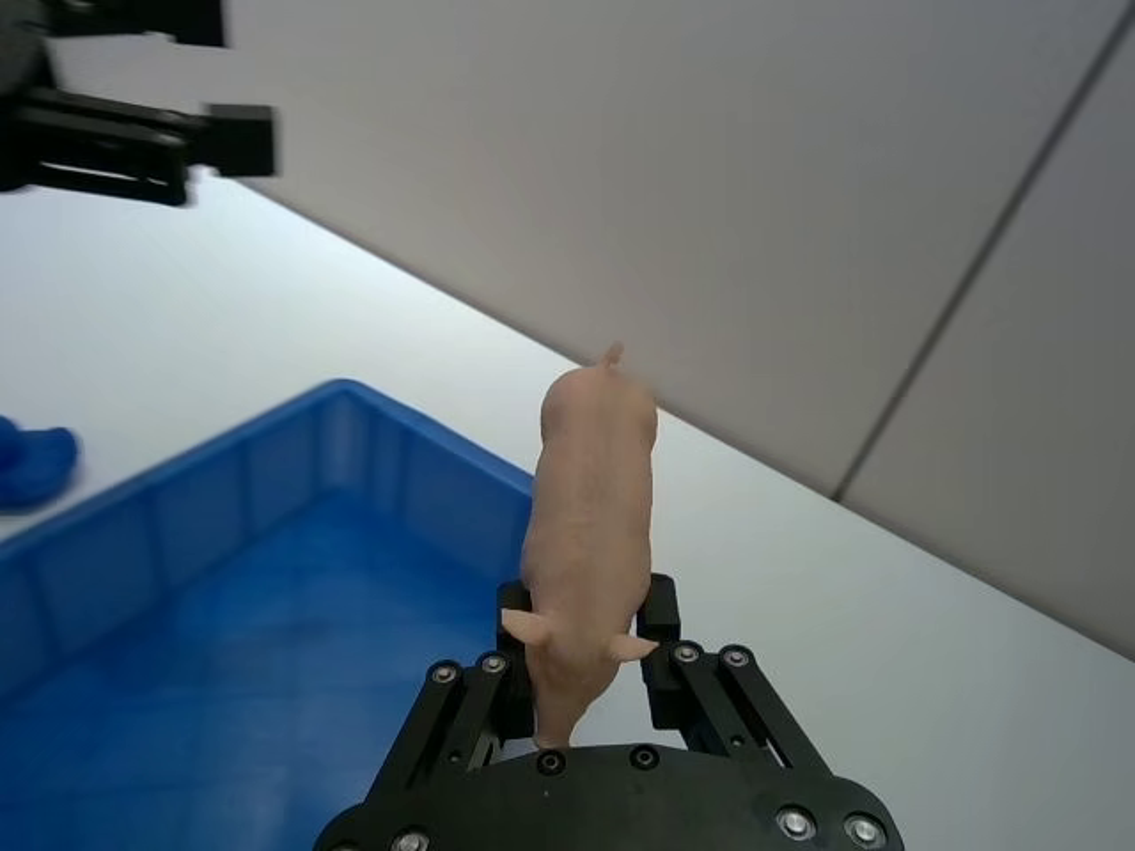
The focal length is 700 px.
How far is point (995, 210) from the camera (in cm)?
39.8
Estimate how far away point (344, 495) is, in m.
0.395
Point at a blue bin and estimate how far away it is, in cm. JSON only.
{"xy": [226, 628], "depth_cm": 31.5}
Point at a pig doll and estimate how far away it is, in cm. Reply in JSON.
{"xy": [586, 566], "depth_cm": 16.0}
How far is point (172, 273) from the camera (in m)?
0.550
